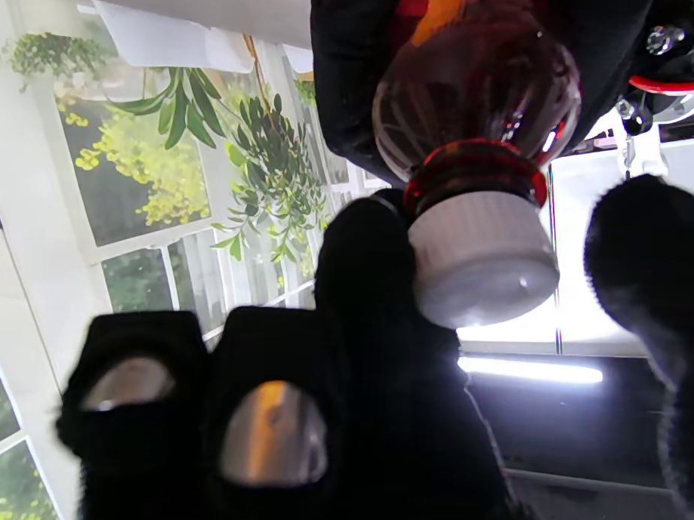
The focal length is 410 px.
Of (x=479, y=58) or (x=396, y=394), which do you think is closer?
(x=396, y=394)

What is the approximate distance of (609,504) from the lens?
1.95 m

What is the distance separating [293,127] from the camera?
912mm

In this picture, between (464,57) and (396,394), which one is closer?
(396,394)

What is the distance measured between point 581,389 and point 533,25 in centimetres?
270.5

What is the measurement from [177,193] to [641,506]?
2.38 metres

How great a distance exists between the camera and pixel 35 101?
419mm

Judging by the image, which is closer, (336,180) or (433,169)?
(433,169)

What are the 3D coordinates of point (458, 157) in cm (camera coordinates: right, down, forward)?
(2.8, -2.6, 10.5)

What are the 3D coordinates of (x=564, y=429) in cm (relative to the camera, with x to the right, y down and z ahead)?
(118.5, 93.1, 232.8)

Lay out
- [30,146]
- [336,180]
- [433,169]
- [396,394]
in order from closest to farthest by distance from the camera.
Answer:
[396,394] → [433,169] → [30,146] → [336,180]

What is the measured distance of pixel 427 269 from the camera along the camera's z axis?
92 mm

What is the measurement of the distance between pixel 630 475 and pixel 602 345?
2.524 feet

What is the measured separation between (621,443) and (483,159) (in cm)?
269.5

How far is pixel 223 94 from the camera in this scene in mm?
675

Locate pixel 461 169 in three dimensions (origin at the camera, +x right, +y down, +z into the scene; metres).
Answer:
(0.028, -0.022, 0.103)

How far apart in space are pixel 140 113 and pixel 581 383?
8.412 ft

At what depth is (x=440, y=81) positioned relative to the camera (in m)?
0.12

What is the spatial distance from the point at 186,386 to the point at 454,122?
95 millimetres

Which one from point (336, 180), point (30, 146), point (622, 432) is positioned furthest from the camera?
point (622, 432)

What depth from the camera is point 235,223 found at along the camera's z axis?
2.308 ft

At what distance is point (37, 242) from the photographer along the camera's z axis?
42.9 centimetres

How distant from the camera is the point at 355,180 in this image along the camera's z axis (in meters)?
1.21
